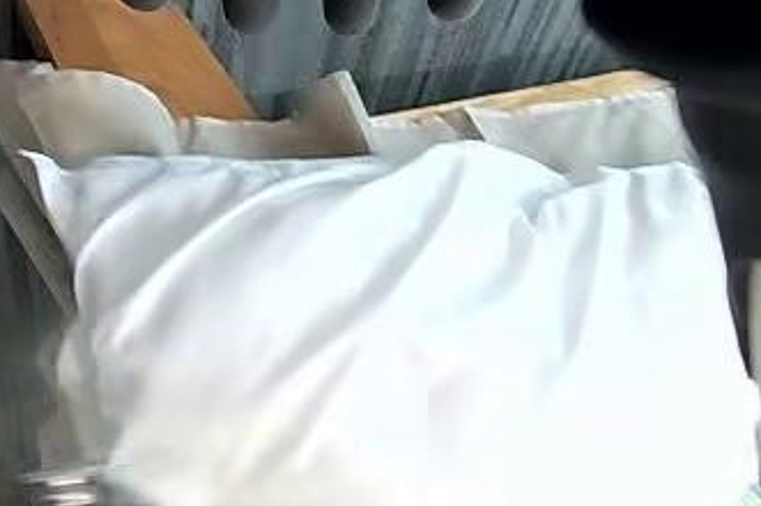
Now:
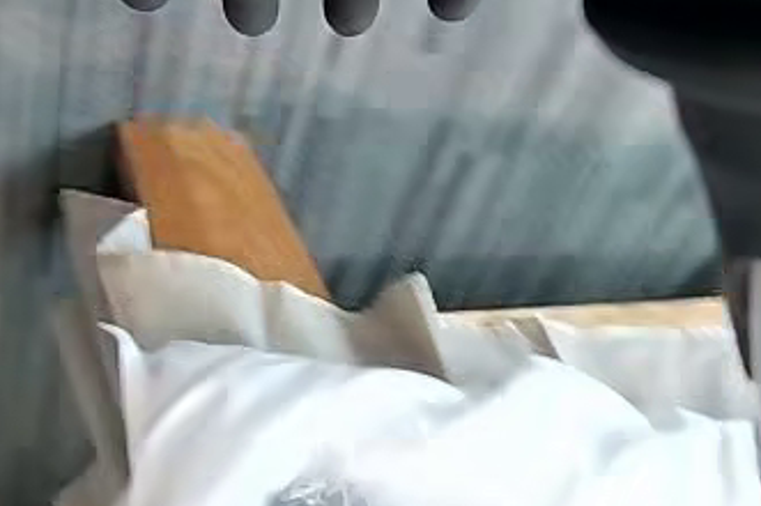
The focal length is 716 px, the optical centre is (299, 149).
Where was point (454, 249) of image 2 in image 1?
[389, 67]
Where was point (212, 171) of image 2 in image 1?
[125, 8]
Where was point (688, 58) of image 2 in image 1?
on the gripper
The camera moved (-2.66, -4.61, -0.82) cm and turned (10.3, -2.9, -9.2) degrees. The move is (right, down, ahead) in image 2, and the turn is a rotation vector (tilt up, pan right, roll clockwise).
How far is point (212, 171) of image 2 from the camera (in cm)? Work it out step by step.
In image 1: (125, 8)
Lens distortion: small
Corrected for the turn = (125, 8) rotated by (-10.3, 2.9, 9.2) degrees = (180, 117)
Disparity in y = 117 − 171 = -54 px
Pixels from centre = 117 − 149 = -32 px
Depth = (focal length × move down − pixels from centre × move ahead) ÷ disparity = (716 × (-4.61) − (-32) × (-0.82)) ÷ (-54) = (-3300.76 − 26.24) ÷ (-54) = -3327 ÷ (-54) = 61.6 cm
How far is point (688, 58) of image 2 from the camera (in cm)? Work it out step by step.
In image 1: it moves with the camera, so can't triangulate
Depth ≈ 6.8 cm
